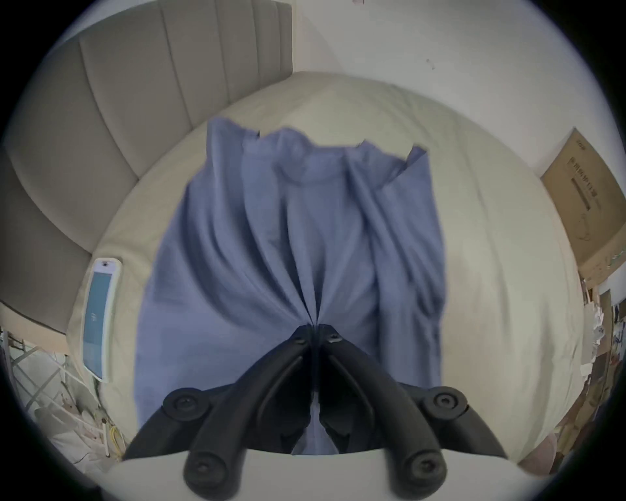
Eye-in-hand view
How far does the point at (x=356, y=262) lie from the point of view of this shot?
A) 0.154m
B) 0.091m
A
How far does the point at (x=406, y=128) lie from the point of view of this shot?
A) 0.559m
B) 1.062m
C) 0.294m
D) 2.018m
C
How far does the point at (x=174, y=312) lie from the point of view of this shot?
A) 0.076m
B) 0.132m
B
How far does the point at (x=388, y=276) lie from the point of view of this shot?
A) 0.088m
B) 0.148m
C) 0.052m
B
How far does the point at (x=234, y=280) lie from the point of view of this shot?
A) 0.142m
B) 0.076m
A
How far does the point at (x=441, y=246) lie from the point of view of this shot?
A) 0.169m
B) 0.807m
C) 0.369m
A
